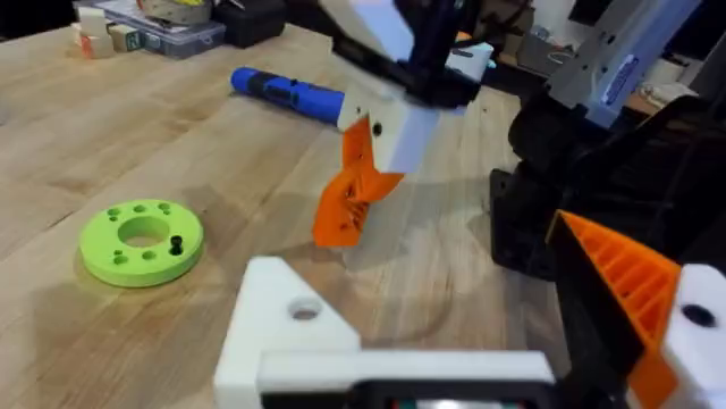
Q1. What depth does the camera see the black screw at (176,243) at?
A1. 32.3 centimetres.

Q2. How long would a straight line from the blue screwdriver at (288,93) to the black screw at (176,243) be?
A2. 31.9 centimetres.

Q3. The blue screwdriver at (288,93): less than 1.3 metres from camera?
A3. Yes.

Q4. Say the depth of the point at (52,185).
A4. 37.7 centimetres.

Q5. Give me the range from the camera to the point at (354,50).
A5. 29.0 centimetres.

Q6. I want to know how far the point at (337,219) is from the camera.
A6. 34.6 centimetres.

